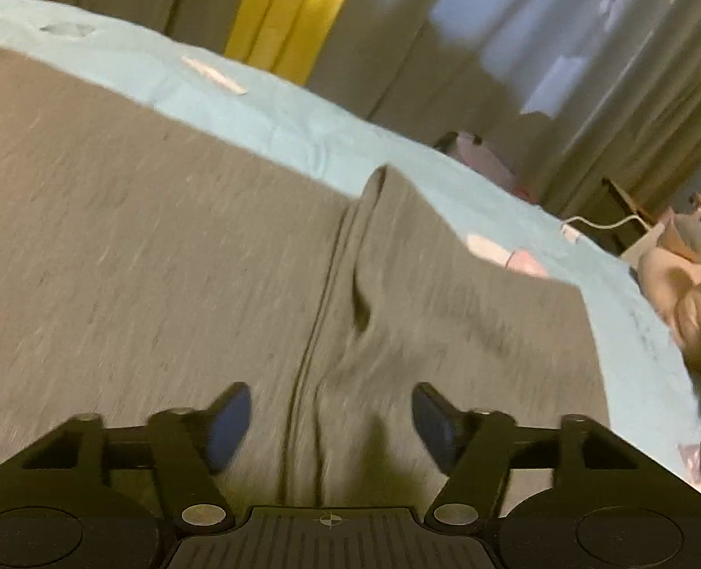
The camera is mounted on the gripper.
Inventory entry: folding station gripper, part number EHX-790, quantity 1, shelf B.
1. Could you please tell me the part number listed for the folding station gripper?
The part number listed is EHX-790.
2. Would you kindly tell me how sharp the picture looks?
The picture looks somewhat soft and grainy rather than crisp.
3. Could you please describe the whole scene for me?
A large grey-brown cloth with folds in it lies on a light blue covering, with the two dark jaws of a gripper in the foreground. Behind it hang grey-brown drapes with a bright yellow strip among them. A few partly visible objects sit near the right edge.
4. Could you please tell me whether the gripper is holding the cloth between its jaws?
No, its jaws are open.
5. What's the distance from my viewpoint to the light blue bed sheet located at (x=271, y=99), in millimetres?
Estimated at 377 millimetres.
